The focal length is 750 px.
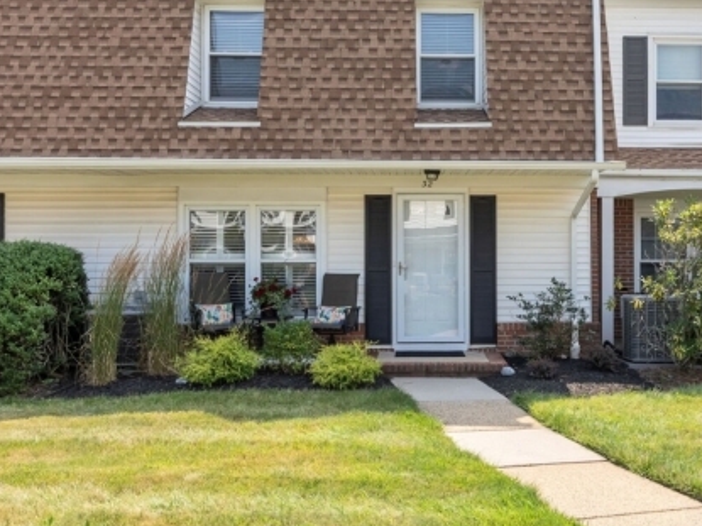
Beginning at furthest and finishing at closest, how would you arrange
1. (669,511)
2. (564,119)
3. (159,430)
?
(564,119)
(159,430)
(669,511)

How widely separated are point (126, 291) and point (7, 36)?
3.73 m

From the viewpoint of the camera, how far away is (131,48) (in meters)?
10.1

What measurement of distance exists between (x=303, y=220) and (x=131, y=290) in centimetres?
238

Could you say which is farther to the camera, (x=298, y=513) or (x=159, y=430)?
(x=159, y=430)

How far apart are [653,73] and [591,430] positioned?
282 inches

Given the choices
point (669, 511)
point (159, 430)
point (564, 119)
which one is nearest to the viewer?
point (669, 511)

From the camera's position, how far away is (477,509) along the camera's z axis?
460 cm

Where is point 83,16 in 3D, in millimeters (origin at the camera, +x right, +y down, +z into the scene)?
(-3463, -3252, 10211)

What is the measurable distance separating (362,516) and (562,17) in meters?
7.52

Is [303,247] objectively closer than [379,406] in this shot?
No

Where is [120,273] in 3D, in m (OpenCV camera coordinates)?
(-2.71, 0.10, 9.47)

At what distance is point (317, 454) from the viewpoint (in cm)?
600

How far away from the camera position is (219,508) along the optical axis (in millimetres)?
4839

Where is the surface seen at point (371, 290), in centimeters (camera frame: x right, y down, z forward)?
(30, 36, 1032)

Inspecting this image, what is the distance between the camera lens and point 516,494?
487cm

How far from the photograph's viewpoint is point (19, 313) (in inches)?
347

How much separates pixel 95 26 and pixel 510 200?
5.93 meters

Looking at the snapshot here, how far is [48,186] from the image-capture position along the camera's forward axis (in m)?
10.6

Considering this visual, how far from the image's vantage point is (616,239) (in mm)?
11287

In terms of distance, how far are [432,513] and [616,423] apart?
112 inches

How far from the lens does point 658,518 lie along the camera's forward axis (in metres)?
4.48

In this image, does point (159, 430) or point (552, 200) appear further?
point (552, 200)
